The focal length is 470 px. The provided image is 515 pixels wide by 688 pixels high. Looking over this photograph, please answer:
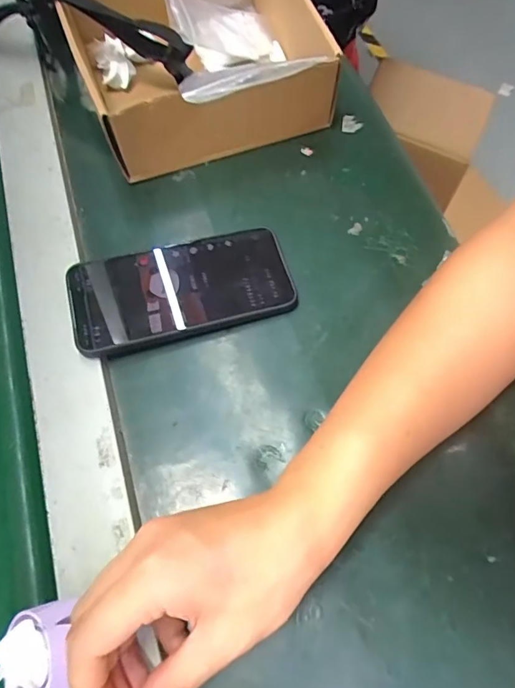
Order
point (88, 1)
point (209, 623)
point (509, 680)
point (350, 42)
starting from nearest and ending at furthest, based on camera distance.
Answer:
point (209, 623)
point (509, 680)
point (88, 1)
point (350, 42)

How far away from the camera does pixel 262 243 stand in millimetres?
373

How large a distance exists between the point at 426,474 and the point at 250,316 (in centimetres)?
16.5

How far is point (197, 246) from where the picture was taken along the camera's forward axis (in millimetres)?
368

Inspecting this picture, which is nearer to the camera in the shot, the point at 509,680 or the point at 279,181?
the point at 509,680

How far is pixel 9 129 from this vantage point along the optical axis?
0.420m

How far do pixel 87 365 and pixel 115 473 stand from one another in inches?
3.15

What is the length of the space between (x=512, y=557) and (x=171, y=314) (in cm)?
27.6

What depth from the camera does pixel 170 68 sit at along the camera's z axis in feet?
1.361

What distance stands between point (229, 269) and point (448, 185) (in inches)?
33.80

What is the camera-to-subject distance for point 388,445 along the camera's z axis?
262 millimetres

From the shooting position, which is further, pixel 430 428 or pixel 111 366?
pixel 111 366

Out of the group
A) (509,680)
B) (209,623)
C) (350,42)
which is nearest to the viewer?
(209,623)

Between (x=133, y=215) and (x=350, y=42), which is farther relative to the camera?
(x=350, y=42)

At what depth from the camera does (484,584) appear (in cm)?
28.0

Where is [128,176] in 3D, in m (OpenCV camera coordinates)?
(-0.110, -0.143, 0.400)

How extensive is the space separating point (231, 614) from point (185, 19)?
44.9 centimetres

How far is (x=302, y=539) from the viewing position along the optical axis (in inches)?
9.42

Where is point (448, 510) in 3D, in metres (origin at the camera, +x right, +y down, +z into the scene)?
(0.124, 0.108, 0.299)

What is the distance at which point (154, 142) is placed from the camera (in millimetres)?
386

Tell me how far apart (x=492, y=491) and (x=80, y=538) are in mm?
264

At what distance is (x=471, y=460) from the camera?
312 millimetres

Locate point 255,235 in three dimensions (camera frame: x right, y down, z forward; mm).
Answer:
(-1, -88, 376)
